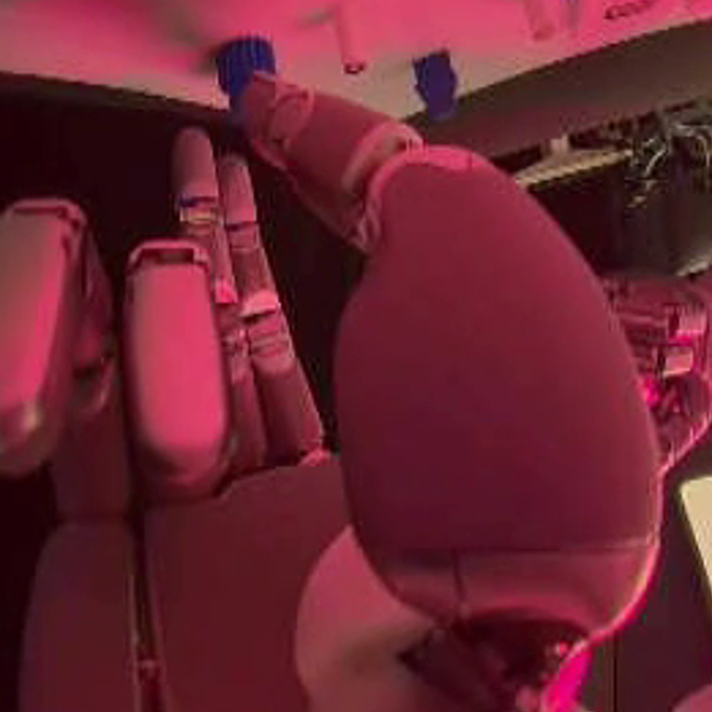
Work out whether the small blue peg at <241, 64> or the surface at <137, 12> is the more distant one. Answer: the small blue peg at <241, 64>
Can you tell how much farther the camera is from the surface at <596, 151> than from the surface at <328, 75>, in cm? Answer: 99.8 centimeters
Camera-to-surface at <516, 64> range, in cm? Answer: 17.9 centimeters
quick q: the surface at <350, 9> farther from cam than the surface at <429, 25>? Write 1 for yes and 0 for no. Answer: 0
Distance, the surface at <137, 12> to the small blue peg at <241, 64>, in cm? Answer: 3.9 centimeters
